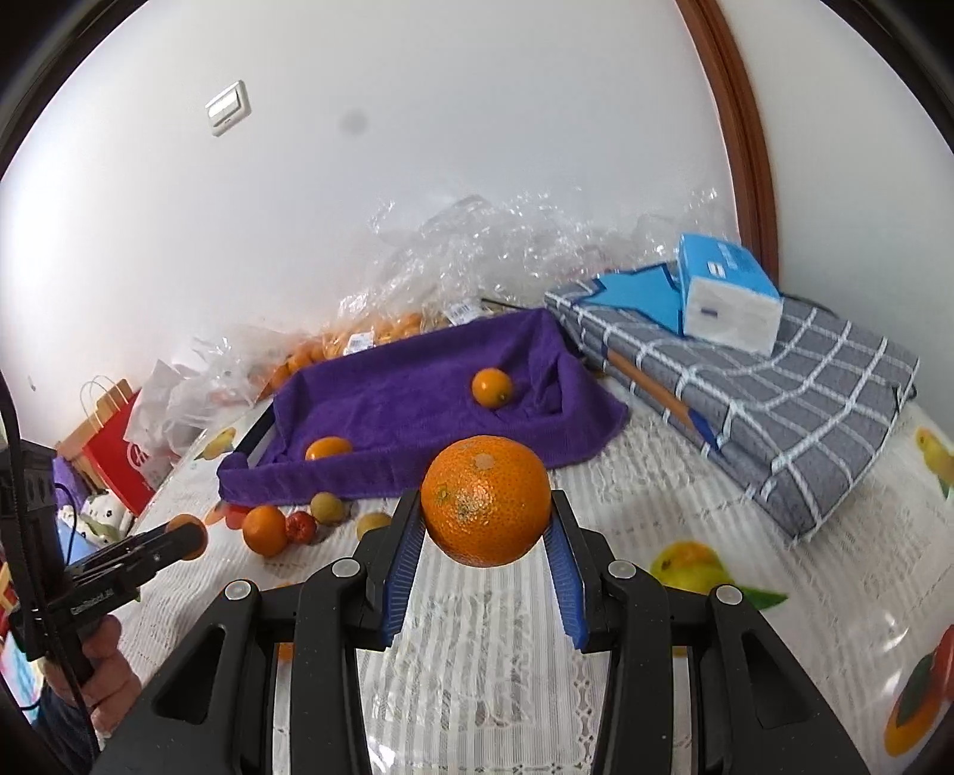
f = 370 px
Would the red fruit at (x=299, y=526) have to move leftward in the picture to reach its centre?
No
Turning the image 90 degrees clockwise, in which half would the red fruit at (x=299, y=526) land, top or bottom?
Top
